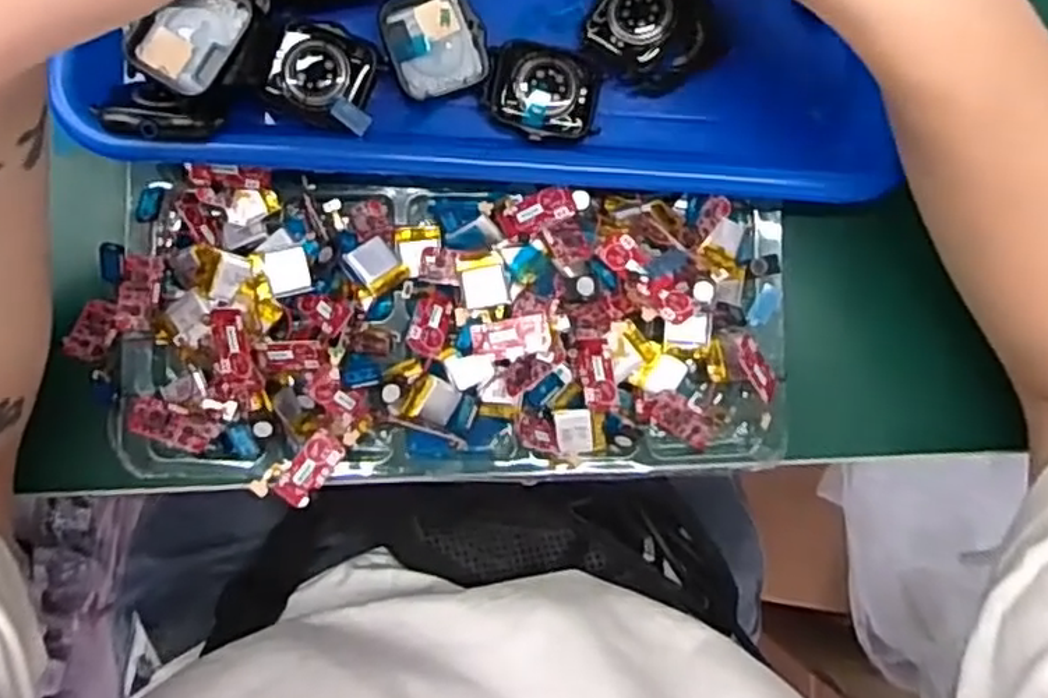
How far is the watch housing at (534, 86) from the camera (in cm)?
33.5
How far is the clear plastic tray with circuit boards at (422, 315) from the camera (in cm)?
33.0
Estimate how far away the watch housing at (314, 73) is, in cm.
32.0
